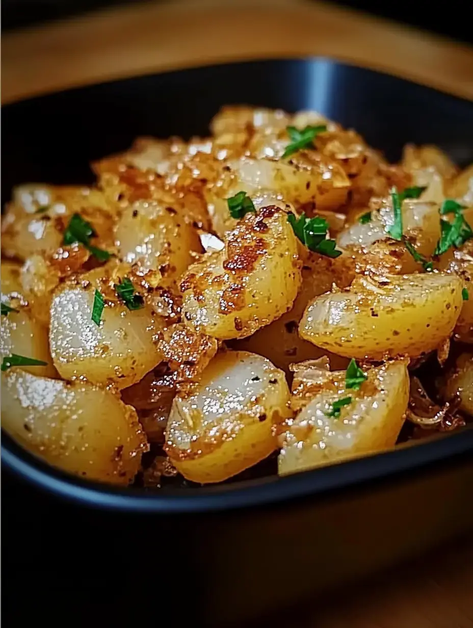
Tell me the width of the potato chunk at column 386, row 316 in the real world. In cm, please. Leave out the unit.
2.0
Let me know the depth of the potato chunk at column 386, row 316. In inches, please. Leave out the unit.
12.0
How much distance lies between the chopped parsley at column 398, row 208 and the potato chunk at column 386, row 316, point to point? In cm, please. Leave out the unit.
5.2
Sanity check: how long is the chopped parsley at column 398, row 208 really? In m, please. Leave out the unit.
0.015
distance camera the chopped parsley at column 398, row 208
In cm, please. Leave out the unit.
34.5
